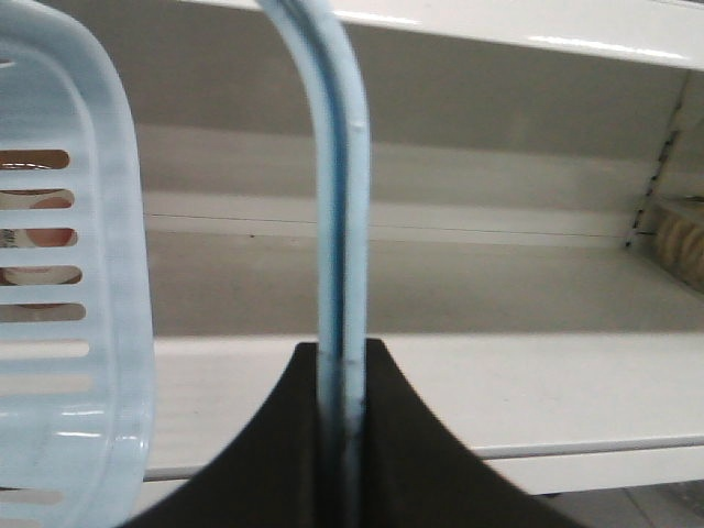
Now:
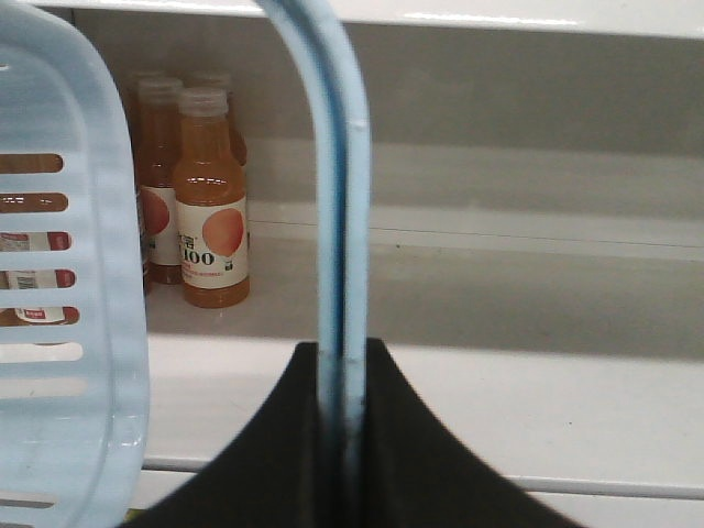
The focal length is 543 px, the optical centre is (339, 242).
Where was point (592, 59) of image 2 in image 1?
[429, 60]
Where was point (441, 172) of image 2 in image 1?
[293, 162]
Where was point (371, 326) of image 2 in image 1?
[221, 318]
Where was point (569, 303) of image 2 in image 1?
[410, 287]
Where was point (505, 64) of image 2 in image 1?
hidden
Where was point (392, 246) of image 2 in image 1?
[246, 237]
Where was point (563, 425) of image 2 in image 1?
hidden
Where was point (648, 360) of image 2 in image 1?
[475, 336]
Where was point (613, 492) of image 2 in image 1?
hidden
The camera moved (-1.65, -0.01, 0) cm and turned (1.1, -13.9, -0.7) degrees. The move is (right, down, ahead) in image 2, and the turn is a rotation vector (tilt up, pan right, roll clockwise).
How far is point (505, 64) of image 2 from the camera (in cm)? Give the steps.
Match in image 1: hidden, so can't triangulate
Depth ≈ 57.1 cm
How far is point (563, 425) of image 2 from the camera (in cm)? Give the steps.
Match in image 1: hidden, so can't triangulate
Depth ≈ 40.2 cm
